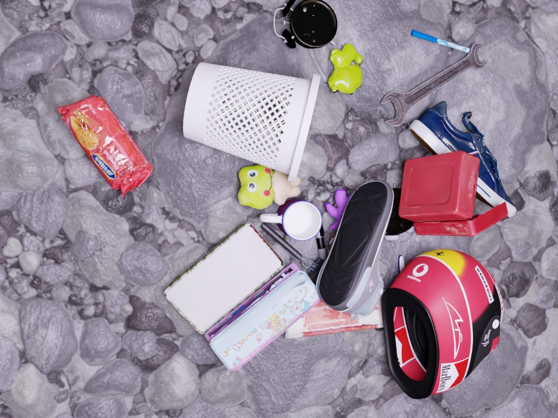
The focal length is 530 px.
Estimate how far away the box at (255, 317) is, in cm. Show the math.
Opposite edges: (216, 355), (311, 279)
True size ≈ 22.6 cm
Size in the image = √((311 − 216)² + (355 − 279)²) = 122 px
Distance from the camera = focal length × true size ÷ size in the image = 530 × 22.6 ÷ 122 = 98.2 cm
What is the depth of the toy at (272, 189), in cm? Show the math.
Opposite edges: (238, 191), (300, 191)
True size ≈ 11.6 cm
Size in the image = 300 − 238 = 62 px
Distance from the camera = focal length × true size ÷ size in the image = 530 × 11.6 ÷ 62 = 99.2 cm
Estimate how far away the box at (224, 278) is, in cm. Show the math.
Opposite edges: (179, 314), (267, 242)
True size ≈ 21.3 cm
Size in the image = √((267 − 179)² + (314 − 242)²) = 114 px
Distance from the camera = focal length × true size ÷ size in the image = 530 × 21.3 ÷ 114 = 99.0 cm
